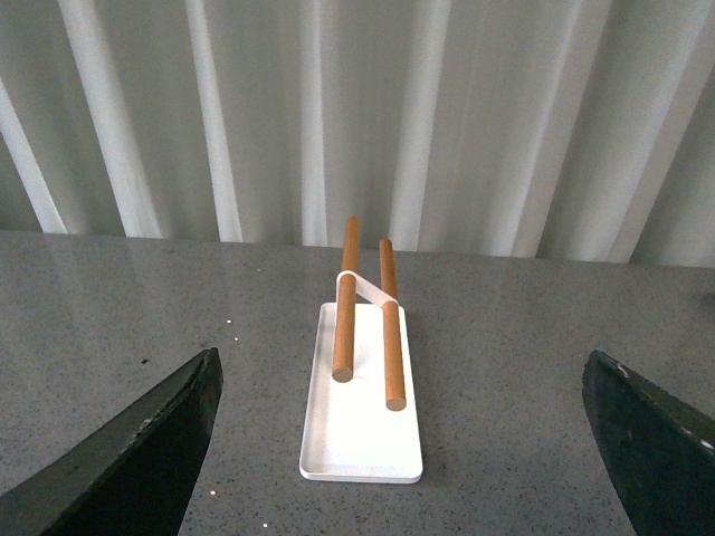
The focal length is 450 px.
Only counting the approach direction, the white tray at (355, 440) is forward of the fingertip plane by 20.2 cm.
To line up on the white tray, the camera view shows the gripper should go down.
The side-to-side move that centers the gripper on the white tray is 1.0 cm left.
